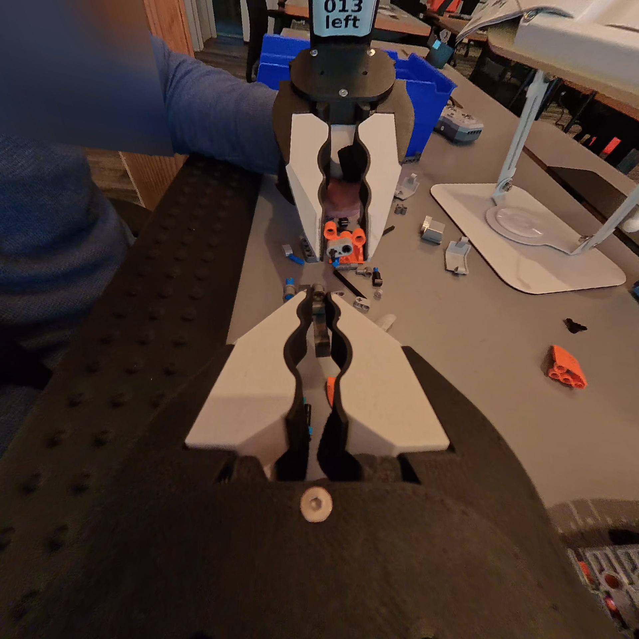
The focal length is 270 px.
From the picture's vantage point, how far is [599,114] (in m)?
1.781

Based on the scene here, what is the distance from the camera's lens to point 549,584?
0.142 feet

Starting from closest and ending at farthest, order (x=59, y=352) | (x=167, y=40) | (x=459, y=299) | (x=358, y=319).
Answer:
(x=358, y=319), (x=59, y=352), (x=459, y=299), (x=167, y=40)

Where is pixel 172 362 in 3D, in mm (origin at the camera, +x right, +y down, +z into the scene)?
(-99, 29, 180)

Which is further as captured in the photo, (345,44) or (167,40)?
(167,40)

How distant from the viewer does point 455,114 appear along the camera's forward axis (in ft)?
1.727

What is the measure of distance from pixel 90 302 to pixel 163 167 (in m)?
0.603

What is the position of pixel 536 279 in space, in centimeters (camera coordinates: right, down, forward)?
(24.1, -4.4, 29.8)

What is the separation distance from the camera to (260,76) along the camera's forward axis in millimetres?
356

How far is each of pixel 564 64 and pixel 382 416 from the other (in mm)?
372

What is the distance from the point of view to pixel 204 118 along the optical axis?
303mm

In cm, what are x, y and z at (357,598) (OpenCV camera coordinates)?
(0.6, 4.1, 3.9)

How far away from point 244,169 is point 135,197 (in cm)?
174.3

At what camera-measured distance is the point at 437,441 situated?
0.212 ft

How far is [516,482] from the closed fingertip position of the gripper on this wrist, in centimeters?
11.5

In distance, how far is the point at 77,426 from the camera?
0.152 metres

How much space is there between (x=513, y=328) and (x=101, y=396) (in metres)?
0.334

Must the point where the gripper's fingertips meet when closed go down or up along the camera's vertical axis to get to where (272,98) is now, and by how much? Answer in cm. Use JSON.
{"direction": "up", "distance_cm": 22.2}

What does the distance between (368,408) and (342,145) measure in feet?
0.663

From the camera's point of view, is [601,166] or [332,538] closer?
[332,538]

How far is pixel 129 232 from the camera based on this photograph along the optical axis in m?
0.306

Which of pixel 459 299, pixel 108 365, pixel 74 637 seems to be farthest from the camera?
pixel 459 299

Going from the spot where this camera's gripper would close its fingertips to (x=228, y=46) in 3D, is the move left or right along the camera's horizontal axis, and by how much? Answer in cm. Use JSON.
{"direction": "left", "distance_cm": 139.4}

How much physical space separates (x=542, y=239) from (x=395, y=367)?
15.05 inches

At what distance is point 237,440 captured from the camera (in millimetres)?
64

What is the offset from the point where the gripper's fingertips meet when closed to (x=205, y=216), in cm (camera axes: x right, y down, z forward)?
(-11.9, -9.2, 12.6)

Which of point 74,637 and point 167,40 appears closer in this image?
point 74,637
